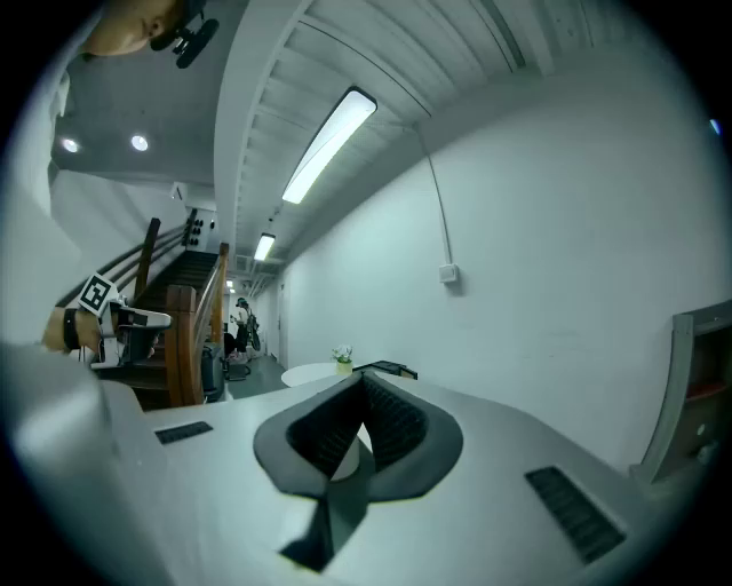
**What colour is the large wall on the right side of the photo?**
The large wall is white.

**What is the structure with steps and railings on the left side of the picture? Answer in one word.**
Staircase

**How much larger is the depth of the point at <309, 373> than that of the spot at pixel <466, 189>? Tell me briefly.**
Just about 27 cm.

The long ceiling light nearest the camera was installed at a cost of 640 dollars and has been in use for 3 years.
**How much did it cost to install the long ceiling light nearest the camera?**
It cost 640 dollars to install.

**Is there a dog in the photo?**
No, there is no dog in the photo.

**Tell me if the spot at pixel <284, 279> is beyond 500 cm from the camera. True or false?**
False.

